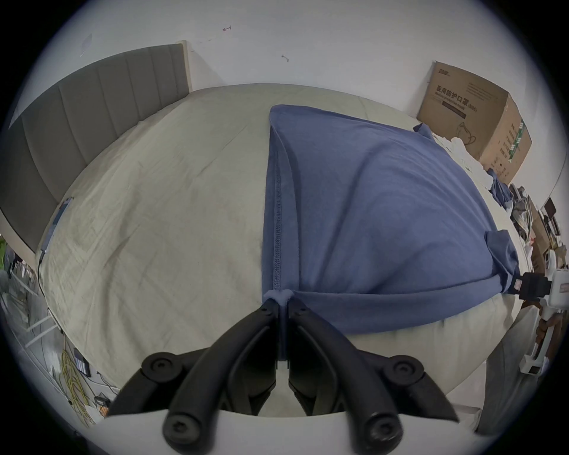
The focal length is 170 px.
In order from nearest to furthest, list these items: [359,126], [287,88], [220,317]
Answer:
1. [220,317]
2. [359,126]
3. [287,88]

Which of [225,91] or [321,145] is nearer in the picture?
[321,145]

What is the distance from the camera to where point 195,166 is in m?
0.204

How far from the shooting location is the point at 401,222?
169 mm

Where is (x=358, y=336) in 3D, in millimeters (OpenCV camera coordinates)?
(60, 88, 110)

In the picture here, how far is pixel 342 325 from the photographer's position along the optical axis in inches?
4.40

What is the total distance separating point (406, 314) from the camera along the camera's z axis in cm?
11.2

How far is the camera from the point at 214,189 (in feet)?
0.584

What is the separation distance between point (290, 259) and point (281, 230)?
0.030 meters

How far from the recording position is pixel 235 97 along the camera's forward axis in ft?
1.542

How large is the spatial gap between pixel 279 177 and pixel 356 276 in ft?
0.448

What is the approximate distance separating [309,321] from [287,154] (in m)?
0.213

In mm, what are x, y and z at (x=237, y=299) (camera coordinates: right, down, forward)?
(-35, 52, 115)

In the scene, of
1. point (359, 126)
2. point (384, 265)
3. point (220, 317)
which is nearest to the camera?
point (220, 317)

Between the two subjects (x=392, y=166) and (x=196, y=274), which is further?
(x=392, y=166)

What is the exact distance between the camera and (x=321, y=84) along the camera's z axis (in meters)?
0.726

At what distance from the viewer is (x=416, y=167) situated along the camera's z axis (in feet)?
0.817

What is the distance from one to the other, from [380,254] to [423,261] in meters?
0.059

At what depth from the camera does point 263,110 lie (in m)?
0.353

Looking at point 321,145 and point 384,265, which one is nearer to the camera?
point 384,265

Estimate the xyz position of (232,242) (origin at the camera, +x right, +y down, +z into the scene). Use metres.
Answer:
(-0.045, 0.012, 0.142)

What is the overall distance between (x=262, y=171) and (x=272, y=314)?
6.53 inches

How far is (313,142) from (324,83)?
2.819ft
